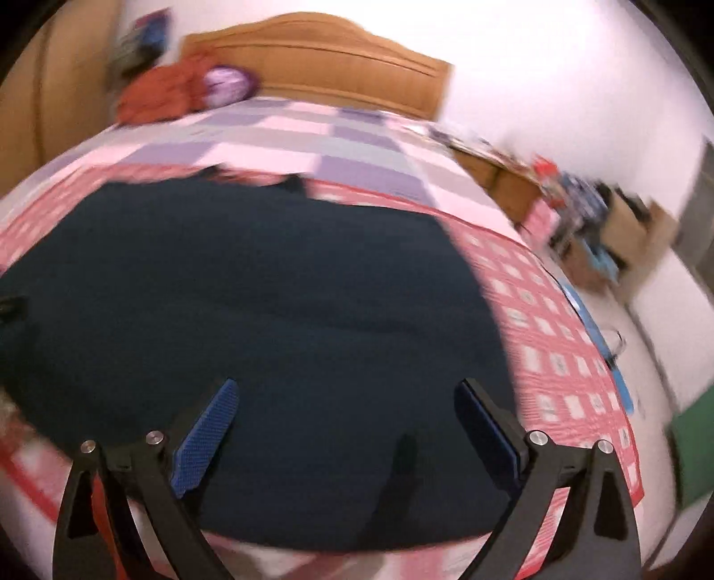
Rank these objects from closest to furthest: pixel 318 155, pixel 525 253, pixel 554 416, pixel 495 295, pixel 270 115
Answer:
pixel 554 416 < pixel 495 295 < pixel 525 253 < pixel 318 155 < pixel 270 115

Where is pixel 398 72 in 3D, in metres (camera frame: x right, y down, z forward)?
(0.324, -1.567, 1.379)

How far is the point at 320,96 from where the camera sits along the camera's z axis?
1.502m

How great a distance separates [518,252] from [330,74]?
5.646 ft

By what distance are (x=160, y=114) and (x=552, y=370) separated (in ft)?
5.398

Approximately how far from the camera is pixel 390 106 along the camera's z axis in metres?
1.556

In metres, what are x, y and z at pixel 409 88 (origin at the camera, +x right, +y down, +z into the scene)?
(0.407, -1.483, 1.460)

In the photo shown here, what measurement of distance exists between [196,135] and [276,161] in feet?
1.395

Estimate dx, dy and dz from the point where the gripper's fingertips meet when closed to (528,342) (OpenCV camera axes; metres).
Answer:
(0.263, 0.027, 0.216)

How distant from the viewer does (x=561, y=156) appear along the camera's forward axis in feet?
5.564

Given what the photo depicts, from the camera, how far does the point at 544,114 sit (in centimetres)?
144.4

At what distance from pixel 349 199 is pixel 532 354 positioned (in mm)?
438

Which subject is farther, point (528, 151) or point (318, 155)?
point (528, 151)

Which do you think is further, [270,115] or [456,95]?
[456,95]

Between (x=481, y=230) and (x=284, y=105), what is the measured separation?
145.9 cm

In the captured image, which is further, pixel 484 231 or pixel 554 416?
pixel 484 231

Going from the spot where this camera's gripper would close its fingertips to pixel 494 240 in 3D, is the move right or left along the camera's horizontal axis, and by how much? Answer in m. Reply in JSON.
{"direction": "right", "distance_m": 0.349}

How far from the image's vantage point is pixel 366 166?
2.386 ft

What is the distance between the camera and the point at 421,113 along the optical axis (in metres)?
1.583

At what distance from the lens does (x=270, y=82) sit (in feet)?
4.591

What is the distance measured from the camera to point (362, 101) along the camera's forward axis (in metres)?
1.538

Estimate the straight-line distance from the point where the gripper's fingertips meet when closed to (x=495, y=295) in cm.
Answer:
37.3

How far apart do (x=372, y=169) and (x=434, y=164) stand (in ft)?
1.422

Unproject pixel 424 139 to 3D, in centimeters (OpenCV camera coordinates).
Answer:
(43.9, -96.0, 139.6)

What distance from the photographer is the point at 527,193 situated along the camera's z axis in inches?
68.10

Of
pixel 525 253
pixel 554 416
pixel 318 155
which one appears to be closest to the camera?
pixel 554 416

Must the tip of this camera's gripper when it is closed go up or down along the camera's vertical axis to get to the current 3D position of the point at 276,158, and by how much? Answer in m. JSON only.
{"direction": "up", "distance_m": 0.412}
